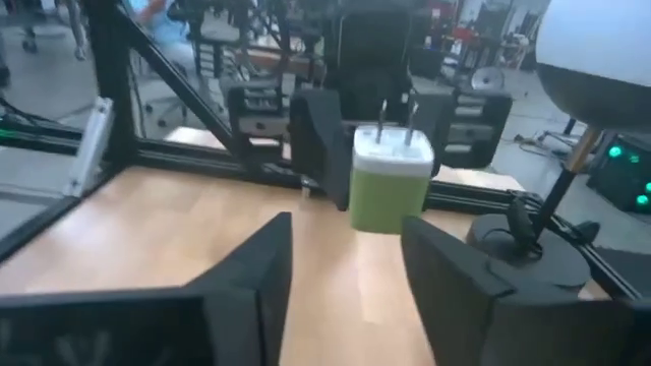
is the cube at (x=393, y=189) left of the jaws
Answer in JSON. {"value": false}
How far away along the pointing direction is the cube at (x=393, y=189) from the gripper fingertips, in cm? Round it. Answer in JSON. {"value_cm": 3}
